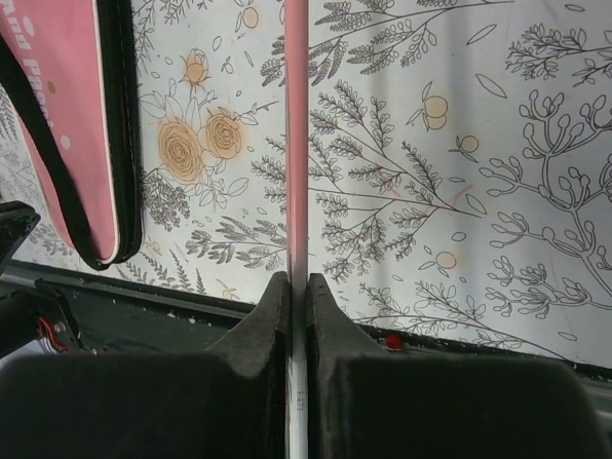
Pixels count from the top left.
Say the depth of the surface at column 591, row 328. 16.5 cm
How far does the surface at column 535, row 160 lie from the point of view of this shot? 15.2 cm
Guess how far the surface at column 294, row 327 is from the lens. 12.2 cm
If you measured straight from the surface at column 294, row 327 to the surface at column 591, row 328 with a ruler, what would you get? 12.9 cm
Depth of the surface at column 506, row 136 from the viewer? 15.4 cm
